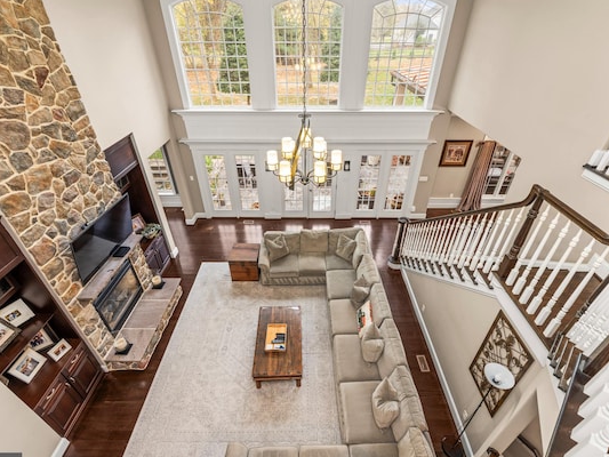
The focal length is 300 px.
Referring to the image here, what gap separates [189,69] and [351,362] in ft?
21.8

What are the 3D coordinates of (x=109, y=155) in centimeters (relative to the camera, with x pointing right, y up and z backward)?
(-313, 116, -491)

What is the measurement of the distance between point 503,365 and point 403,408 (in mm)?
1137

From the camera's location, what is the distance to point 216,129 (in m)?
7.02

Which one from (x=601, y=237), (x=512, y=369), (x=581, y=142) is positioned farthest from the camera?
(x=581, y=142)

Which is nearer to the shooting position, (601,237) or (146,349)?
(601,237)

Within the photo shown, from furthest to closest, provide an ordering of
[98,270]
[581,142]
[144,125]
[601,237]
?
1. [144,125]
2. [98,270]
3. [581,142]
4. [601,237]

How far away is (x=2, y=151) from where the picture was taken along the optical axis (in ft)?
10.4

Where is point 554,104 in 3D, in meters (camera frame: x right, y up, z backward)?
(3.17, 1.57, -3.82)

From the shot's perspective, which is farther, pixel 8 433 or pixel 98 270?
pixel 98 270

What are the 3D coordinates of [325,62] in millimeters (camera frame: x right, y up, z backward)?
(435, 3491, -6435)

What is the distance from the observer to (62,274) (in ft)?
12.5

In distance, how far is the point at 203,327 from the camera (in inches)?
211

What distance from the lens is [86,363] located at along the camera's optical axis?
4232mm

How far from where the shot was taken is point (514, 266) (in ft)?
10.0

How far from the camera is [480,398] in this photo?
357 centimetres

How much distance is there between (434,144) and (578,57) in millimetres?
3704

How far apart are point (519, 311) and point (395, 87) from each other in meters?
5.38

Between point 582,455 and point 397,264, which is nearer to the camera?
point 582,455

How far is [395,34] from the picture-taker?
6092 mm

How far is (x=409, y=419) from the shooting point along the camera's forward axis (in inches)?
125

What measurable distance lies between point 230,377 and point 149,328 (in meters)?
1.61

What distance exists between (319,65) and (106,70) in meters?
3.90
